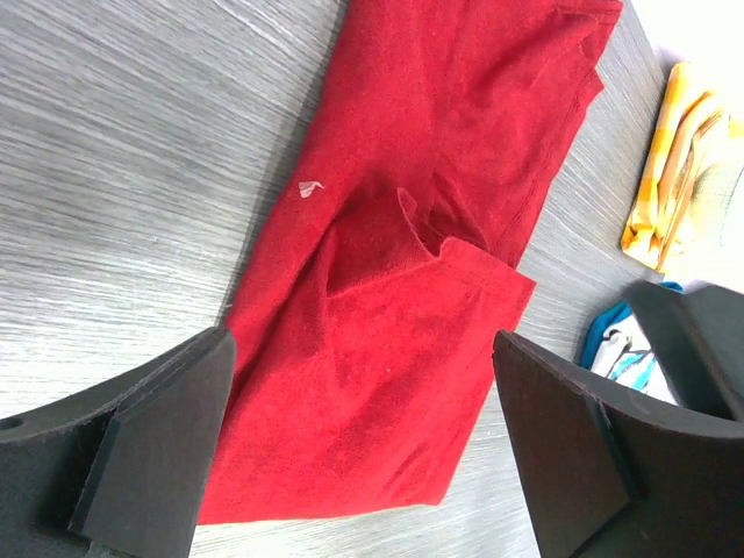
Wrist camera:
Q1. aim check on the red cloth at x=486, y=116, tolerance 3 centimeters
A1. Nope.

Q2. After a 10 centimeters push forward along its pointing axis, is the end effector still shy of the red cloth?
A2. Yep.

